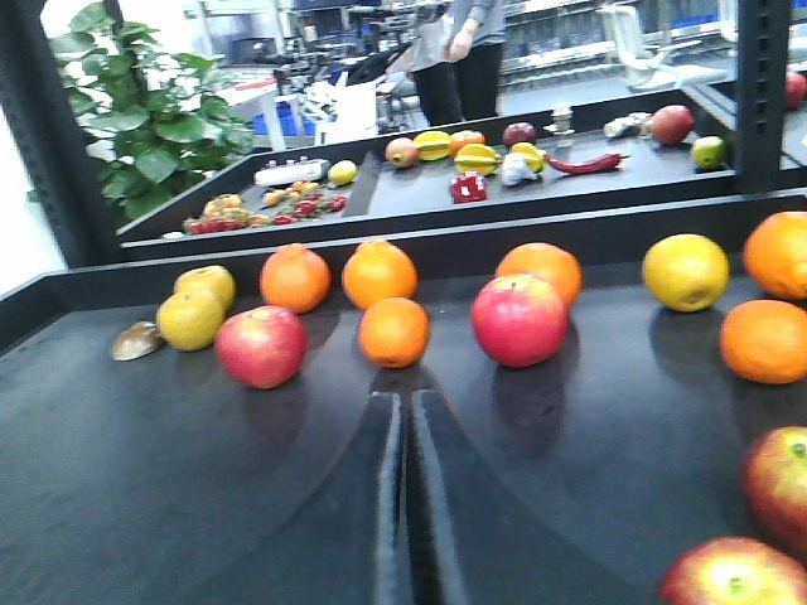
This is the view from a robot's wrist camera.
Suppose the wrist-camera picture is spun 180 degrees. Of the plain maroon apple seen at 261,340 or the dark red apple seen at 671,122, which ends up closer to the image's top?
the plain maroon apple

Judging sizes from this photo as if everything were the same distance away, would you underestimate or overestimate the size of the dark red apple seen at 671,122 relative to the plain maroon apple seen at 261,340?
underestimate

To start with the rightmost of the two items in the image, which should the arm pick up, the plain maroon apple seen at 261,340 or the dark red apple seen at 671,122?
the dark red apple

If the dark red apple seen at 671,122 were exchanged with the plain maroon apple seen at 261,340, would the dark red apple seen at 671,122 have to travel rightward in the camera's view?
no

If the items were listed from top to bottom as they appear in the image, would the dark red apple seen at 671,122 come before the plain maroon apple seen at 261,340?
yes

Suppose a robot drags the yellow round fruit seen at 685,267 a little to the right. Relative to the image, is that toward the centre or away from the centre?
away from the centre

